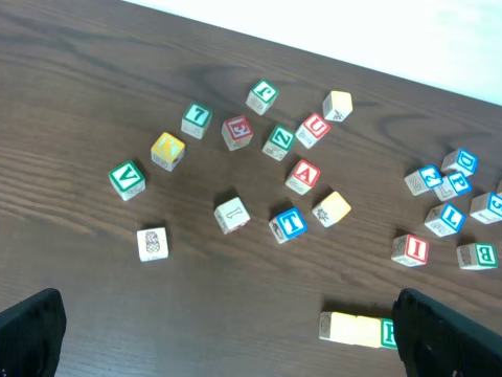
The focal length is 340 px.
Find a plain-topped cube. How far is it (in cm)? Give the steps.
Position in the image: (231, 215)
Edges: (218, 222), (245, 208)
Apparent size = sqrt((245 - 218)^2 + (222 - 208)^2) = 30 px
Real size: about 3.6 cm
Distance from the camera = focal length * real size / apparent size = 340 * 3.6 / 30 = 40.8 cm
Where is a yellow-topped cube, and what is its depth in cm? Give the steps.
Position in the image: (168, 147)
Edges: (159, 164), (176, 138)
Apparent size = sqrt((176 - 159)^2 + (164 - 138)^2) = 31 px
Real size: about 3.7 cm
Distance from the camera = focal length * real size / apparent size = 340 * 3.7 / 31 = 40.6 cm
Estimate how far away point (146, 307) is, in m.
0.374
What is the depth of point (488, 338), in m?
0.066
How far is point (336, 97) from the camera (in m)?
0.481
